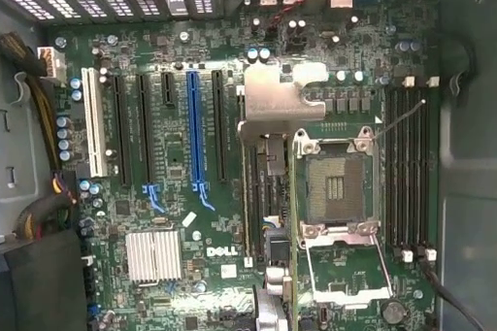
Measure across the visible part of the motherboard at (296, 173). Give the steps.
Actual size ~ 30.5 cm
Edge pixels: (78, 189), (435, 163)
Apparent size = sqrt((435 - 78)**2 + (189 - 163)**2) = 358 px
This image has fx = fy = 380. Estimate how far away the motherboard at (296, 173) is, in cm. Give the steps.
Distance from the camera = focal length * actual size / apparent size = 380 * 30.5 / 358 = 32.4 cm
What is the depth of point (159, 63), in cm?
31.3
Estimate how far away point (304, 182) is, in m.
0.326
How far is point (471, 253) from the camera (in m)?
0.293
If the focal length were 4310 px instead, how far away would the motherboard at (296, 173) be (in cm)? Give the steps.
Distance from the camera = focal length * actual size / apparent size = 4310 * 30.5 / 358 = 367.2 cm
